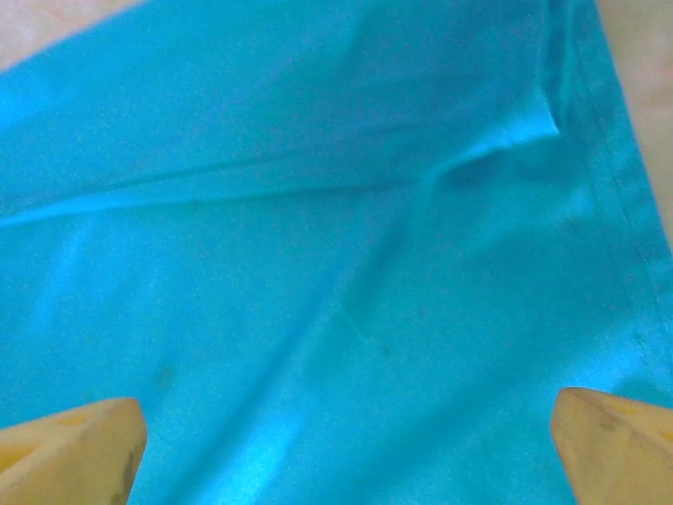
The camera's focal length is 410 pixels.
I'd like the distance from the camera to the surface at column 25, row 244.
10.1 inches
I'd like the distance from the camera to the surface at column 297, row 214.
7.6 inches
I'd like the distance from the camera to the surface at column 208, row 406.
8.1 inches
